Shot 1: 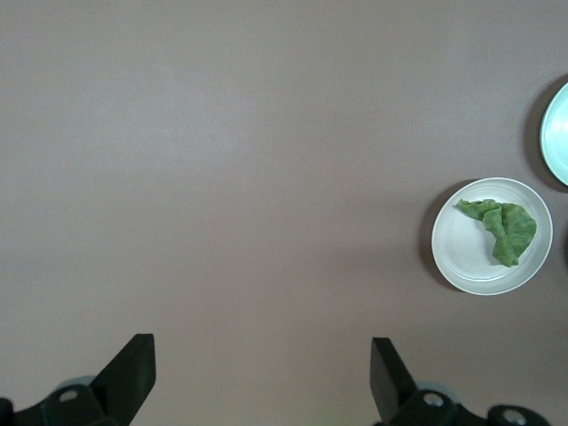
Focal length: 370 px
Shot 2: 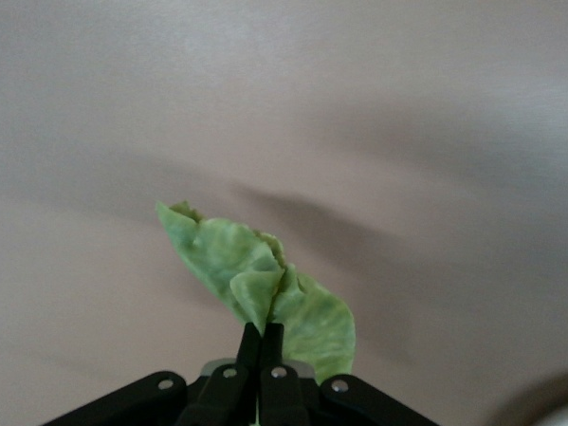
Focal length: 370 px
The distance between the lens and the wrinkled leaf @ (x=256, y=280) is 15 centimetres.
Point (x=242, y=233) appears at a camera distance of 16 centimetres.
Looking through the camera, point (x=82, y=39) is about 24 centimetres away.
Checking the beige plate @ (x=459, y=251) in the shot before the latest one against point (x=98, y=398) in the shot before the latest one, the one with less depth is point (x=98, y=398) in the shot before the latest one.
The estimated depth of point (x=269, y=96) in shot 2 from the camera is 24 centimetres.
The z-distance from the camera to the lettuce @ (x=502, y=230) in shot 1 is 60 centimetres.
